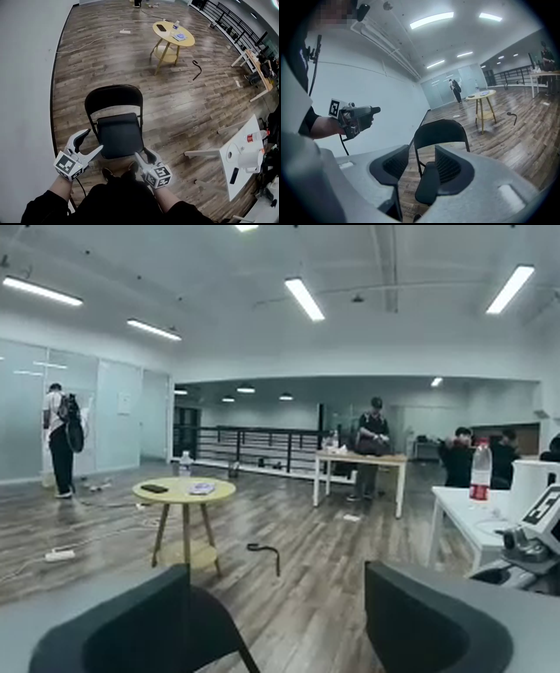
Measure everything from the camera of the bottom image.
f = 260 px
**Question:** In terms of distance from the camera, does point (257, 591) exceed point (100, 290)?
**Answer:** no

**Question:** In terms of distance from the camera, does point (285, 386) exceed point (112, 234)?
**Answer:** yes

**Question:** In terms of distance from the camera, does point (424, 388) exceed point (51, 328)?
**Answer:** yes

**Question:** Work out how far point (376, 353) is from the camera's viewpoint.
**Answer:** 4.38 metres

**Question:** What is the distance between point (51, 328) and point (424, 388), measured point to point?
**Answer:** 7.04 metres

**Question:** Tell me how far it is between point (376, 353) and point (100, 290).
**Answer:** 5.16 metres

